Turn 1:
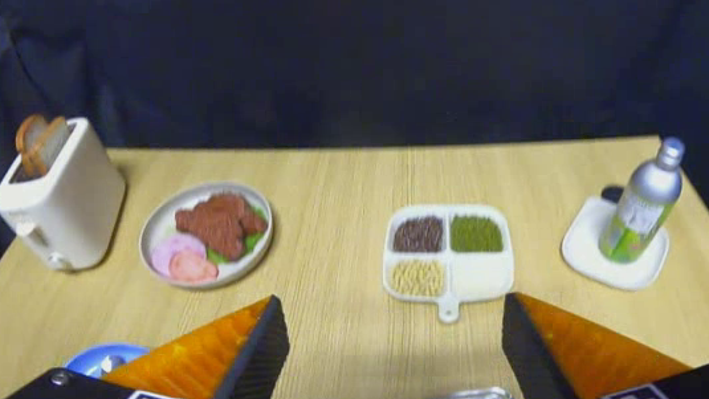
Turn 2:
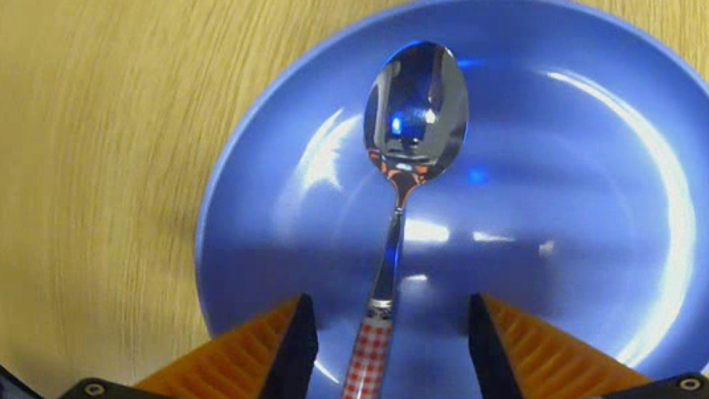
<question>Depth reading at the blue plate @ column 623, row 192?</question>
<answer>14.6cm, roughly.</answer>
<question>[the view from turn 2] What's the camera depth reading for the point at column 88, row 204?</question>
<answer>The point at column 88, row 204 sits about 20.4cm away.</answer>
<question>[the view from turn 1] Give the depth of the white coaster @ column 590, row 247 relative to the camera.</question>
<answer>Roughly 49.3cm.</answer>
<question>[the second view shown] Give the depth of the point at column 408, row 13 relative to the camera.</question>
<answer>Maybe 13.0cm.</answer>
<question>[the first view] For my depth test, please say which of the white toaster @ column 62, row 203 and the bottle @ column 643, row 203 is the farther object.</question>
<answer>The white toaster is the farther one.</answer>
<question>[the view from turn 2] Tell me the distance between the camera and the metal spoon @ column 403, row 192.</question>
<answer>15.7cm.</answer>
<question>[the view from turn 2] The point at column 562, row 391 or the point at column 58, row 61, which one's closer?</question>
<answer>I'd say the point at column 562, row 391.</answer>
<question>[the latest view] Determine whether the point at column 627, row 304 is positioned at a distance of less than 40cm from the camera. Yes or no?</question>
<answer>yes</answer>
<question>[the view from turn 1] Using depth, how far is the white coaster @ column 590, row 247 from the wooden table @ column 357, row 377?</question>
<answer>Approximately 33.3cm.</answer>
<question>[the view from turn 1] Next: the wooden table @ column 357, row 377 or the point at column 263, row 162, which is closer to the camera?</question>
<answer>The wooden table @ column 357, row 377.</answer>
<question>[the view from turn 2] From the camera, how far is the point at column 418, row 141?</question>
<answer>Estimated at 14.7cm.</answer>
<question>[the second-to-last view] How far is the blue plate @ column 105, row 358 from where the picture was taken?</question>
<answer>Roughly 43.0cm.</answer>
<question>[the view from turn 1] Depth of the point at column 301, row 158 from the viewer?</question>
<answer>Its depth is about 74.6cm.</answer>
